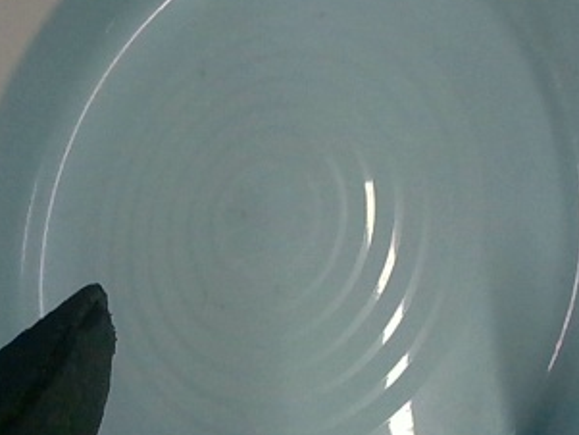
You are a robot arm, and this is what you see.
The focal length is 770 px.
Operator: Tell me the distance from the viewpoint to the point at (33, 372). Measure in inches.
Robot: 3.3 in
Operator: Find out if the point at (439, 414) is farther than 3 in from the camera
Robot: yes
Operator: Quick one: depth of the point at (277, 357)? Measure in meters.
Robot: 0.183 m
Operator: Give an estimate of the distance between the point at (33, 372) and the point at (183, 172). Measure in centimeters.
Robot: 12.8 cm
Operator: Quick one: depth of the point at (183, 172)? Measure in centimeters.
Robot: 21.0 cm
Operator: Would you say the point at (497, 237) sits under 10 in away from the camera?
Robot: yes
